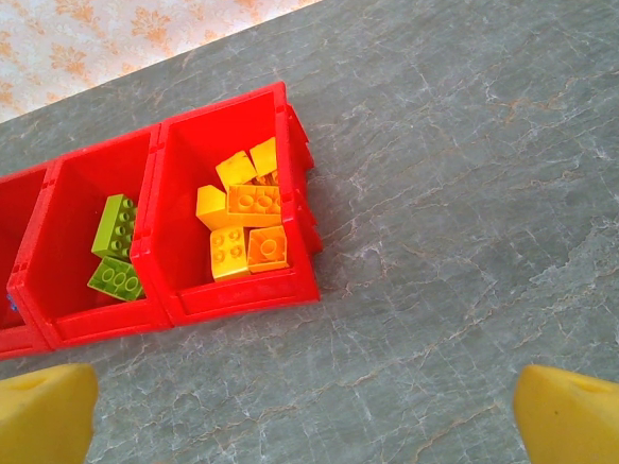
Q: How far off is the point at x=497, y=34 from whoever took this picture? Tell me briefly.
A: The point at x=497, y=34 sits 40.4 centimetres from the camera.
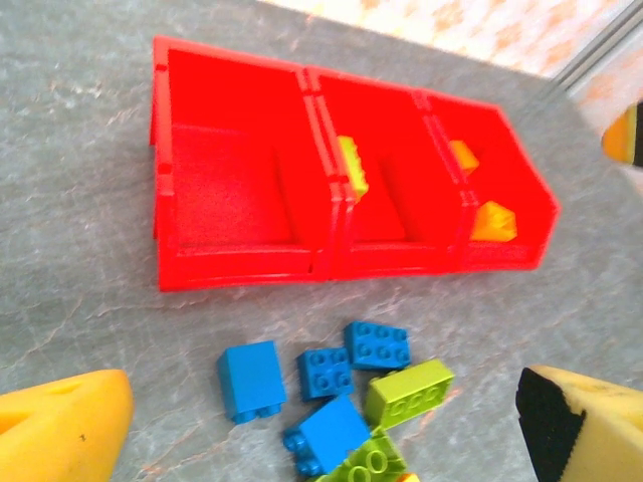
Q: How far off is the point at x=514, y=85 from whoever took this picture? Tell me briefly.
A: The point at x=514, y=85 sits 69.3 centimetres from the camera.
